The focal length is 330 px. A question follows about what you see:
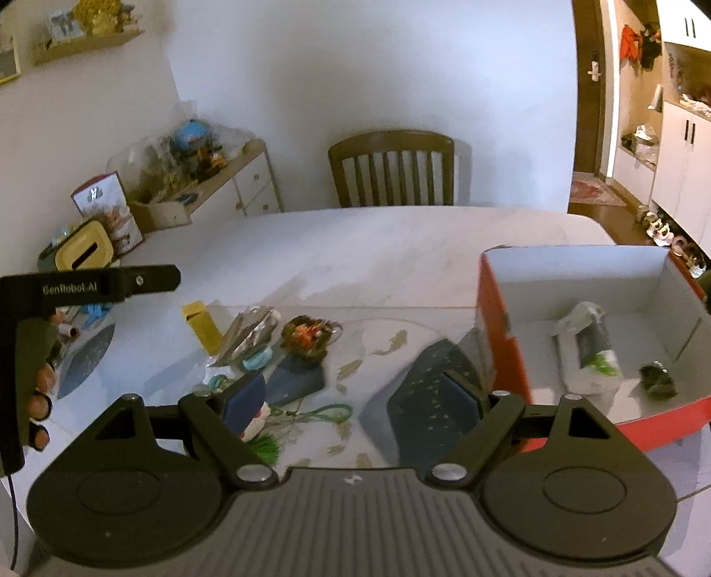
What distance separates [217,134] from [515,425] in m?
1.437

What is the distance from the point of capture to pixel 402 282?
48.1cm

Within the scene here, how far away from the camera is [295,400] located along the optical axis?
0.354 m

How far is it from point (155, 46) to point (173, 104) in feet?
0.995

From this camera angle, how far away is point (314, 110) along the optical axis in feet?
3.755

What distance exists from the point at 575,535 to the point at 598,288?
16.00 inches

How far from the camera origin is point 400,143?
3.558 ft

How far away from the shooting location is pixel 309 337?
16.10 inches

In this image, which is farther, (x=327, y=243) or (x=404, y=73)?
(x=404, y=73)

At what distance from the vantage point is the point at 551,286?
34.1 cm

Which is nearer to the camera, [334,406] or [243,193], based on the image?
[334,406]

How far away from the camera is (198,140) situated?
3.673 feet

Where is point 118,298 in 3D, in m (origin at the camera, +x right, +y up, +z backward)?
(-0.120, -0.001, -0.141)

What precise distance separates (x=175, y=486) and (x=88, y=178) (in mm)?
1160

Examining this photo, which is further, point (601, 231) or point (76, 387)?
point (601, 231)

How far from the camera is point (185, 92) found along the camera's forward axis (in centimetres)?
111.2

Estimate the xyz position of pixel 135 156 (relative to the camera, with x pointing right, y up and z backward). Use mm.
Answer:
(-731, 472, -872)
